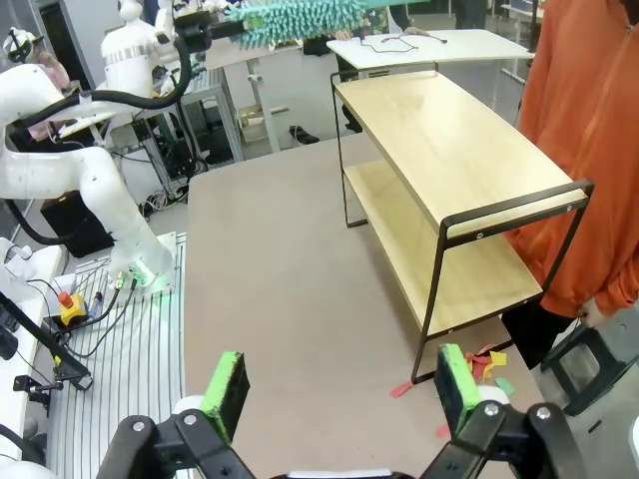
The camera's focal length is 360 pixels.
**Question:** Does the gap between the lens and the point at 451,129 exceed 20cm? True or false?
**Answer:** True.

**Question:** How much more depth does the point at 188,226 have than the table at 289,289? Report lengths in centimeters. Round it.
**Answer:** Around 18cm deeper.

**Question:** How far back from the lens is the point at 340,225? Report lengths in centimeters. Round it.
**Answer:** It's 83cm away.

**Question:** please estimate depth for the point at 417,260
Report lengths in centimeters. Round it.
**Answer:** The camera is 53cm from the point at 417,260.

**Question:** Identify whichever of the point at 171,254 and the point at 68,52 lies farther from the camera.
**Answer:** the point at 68,52

